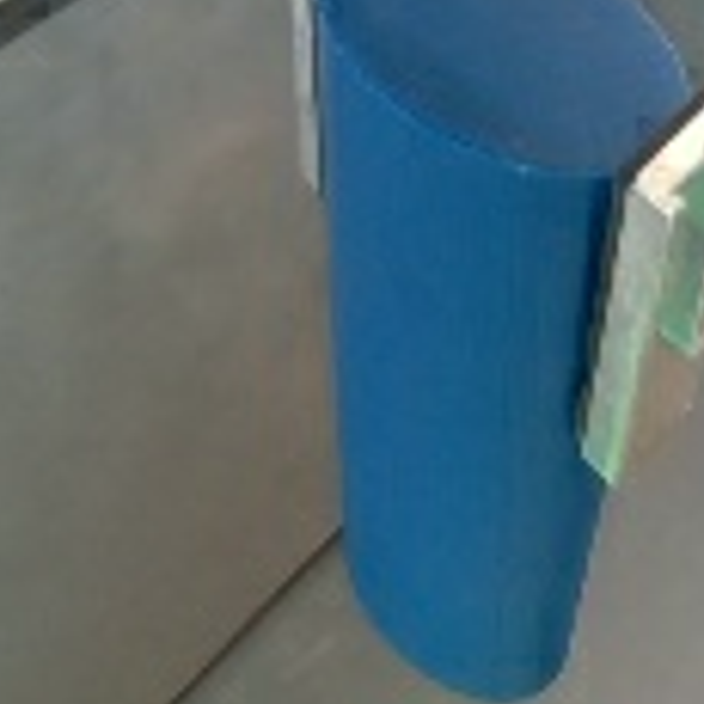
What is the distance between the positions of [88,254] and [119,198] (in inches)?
0.87

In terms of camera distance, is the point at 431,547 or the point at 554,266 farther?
the point at 431,547

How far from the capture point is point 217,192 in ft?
1.424

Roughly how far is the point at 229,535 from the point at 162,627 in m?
0.042

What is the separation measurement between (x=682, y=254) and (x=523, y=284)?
0.090 ft

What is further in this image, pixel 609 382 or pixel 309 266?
pixel 309 266

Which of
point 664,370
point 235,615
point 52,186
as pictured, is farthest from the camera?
point 235,615

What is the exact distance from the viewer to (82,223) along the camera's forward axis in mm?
406

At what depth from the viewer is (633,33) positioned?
145mm

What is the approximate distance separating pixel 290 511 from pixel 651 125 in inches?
13.14

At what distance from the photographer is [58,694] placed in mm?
391

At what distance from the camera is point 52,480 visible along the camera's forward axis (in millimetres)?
394

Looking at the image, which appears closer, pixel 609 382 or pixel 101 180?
pixel 609 382

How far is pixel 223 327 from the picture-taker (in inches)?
17.04

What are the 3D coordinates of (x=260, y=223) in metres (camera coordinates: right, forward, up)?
(-0.041, 0.443, 0.043)

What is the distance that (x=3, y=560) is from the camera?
0.384m

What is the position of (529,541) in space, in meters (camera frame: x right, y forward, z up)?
(0.030, 0.161, -0.024)

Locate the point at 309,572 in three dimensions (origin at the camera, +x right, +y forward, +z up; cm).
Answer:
(-2.0, 45.3, -7.9)

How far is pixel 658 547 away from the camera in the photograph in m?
0.452

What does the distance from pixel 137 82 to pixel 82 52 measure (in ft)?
0.077

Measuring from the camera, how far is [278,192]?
1.471 ft

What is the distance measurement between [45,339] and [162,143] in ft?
0.264

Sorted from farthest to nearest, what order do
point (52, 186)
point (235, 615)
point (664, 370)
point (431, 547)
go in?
point (235, 615), point (52, 186), point (431, 547), point (664, 370)
